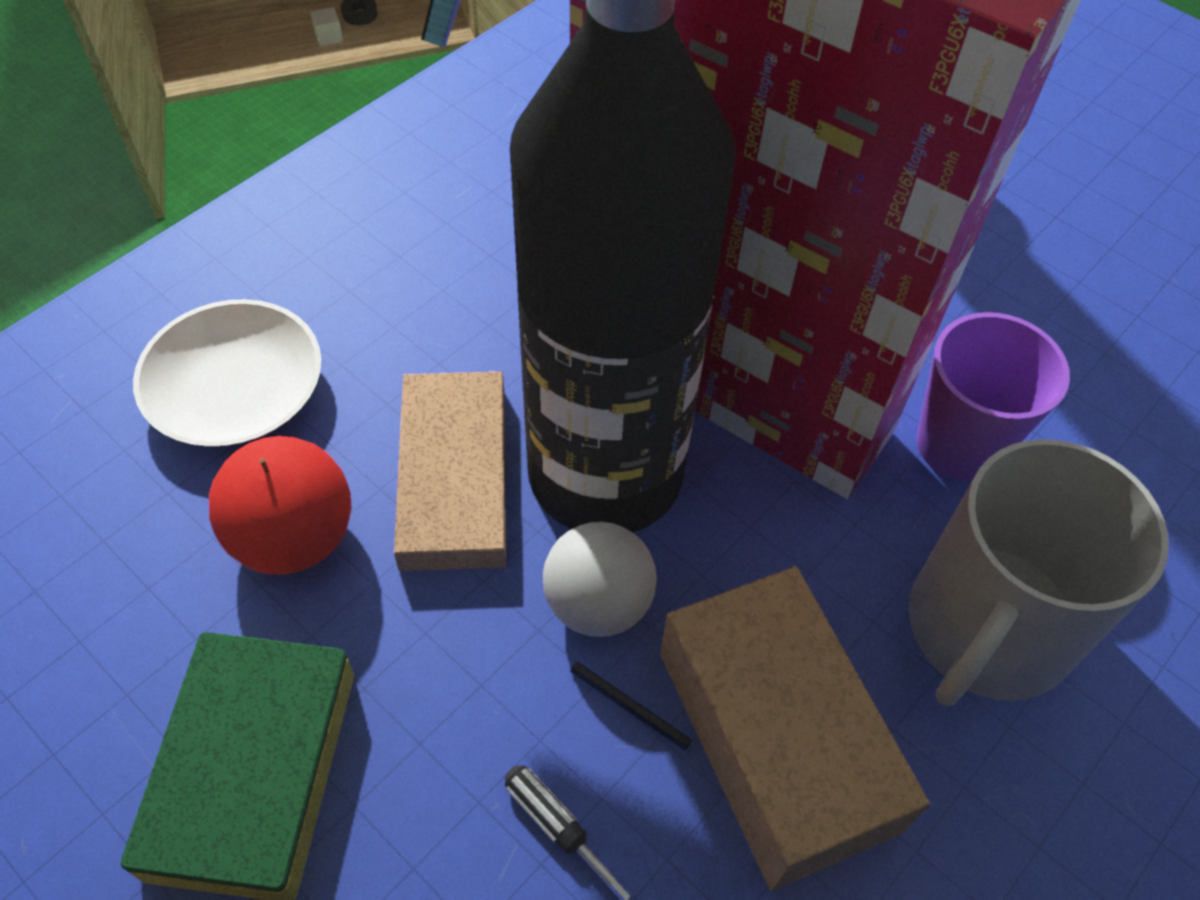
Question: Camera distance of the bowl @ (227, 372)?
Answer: 0.654 m.

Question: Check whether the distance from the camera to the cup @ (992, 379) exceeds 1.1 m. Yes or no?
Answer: No.

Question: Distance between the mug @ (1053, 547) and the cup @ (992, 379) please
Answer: 0.104 m.

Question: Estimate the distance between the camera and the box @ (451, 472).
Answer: 0.600 m.

